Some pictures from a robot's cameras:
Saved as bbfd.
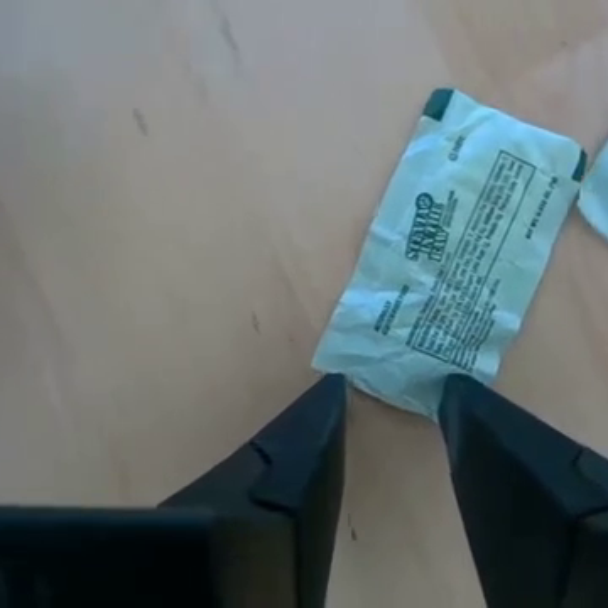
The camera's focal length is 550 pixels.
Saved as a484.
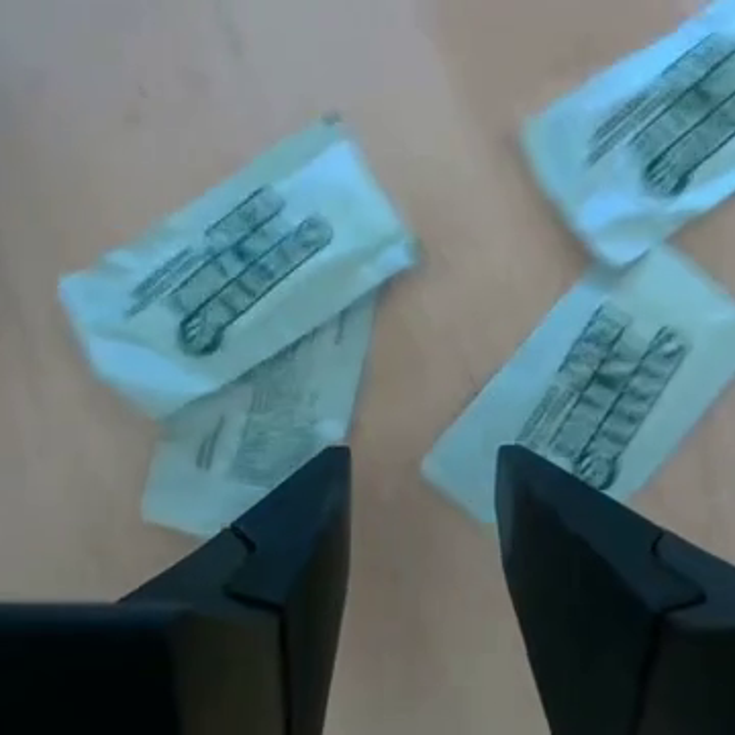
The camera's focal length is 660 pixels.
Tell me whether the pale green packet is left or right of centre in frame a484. left
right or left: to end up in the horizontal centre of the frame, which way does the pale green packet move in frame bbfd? left
